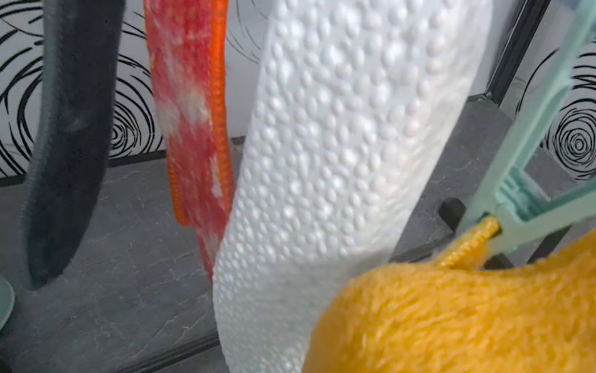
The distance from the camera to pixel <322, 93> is 106mm.
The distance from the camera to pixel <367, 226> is 113mm.
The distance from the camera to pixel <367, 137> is 102mm.
